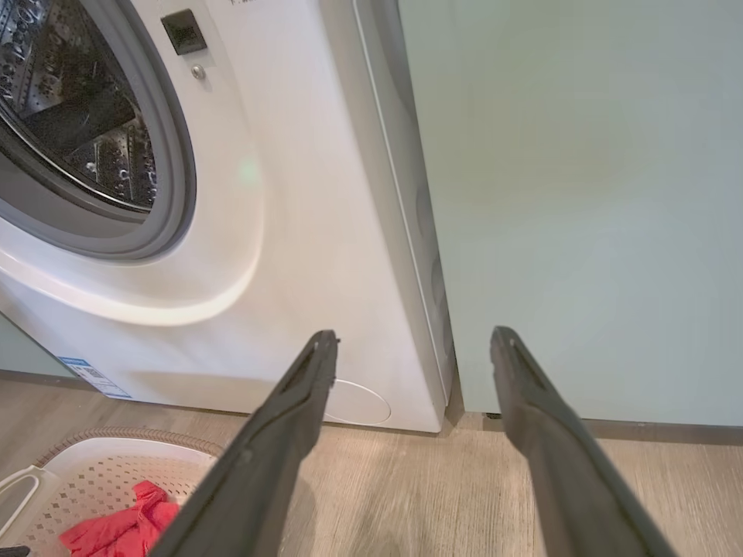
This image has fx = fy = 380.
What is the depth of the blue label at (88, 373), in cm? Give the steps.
True span ≈ 10.8 cm
Edge pixels: (67, 357), (120, 397)
Apparent span = √((120 − 67)² + (397 − 357)²) = 66 px
Distance from the camera = focal length × true span / apparent span = 380 × 10.8 / 66 = 62.2 cm
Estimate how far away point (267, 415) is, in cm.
7.4
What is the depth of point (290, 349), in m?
0.414
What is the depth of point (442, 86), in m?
0.209
